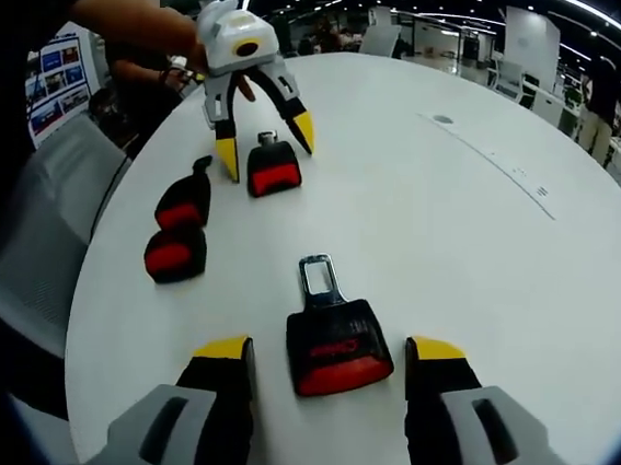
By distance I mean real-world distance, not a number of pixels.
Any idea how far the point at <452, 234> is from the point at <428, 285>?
5.6 cm.
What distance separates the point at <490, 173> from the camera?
21.6 cm.
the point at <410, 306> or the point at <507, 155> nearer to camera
The point at <410, 306>.
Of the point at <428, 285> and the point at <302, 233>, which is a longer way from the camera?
The point at <302, 233>.
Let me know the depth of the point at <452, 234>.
16.4 cm.
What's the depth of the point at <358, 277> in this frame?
15.1 cm.
